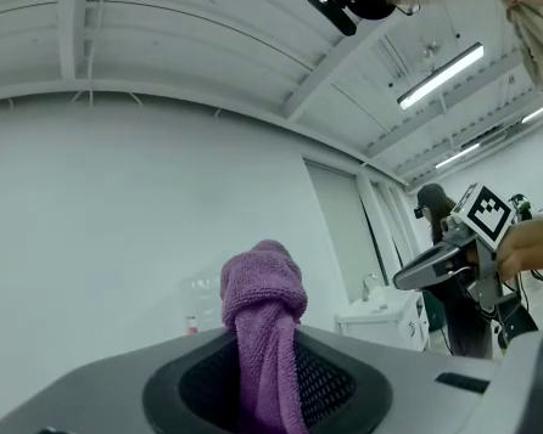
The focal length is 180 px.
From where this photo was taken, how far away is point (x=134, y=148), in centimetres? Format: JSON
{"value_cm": 105}
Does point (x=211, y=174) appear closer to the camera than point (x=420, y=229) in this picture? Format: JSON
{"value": true}
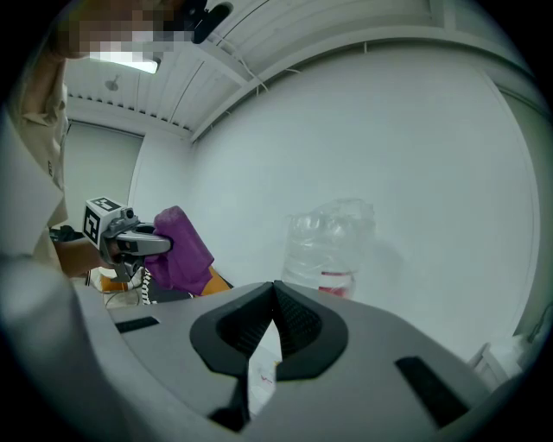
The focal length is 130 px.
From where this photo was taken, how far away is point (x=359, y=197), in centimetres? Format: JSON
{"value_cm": 58}
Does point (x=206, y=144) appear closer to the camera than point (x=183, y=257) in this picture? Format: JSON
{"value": false}
